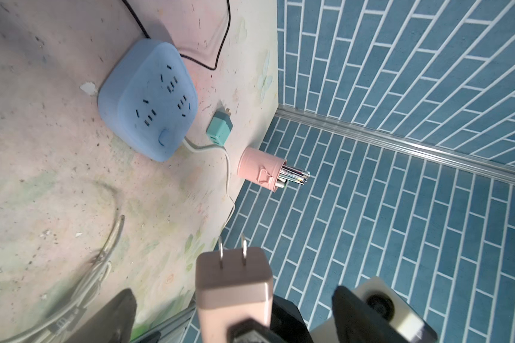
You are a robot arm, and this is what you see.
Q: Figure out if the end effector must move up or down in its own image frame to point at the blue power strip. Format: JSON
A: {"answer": "up"}
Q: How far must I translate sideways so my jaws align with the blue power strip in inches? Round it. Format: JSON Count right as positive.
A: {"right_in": -3}
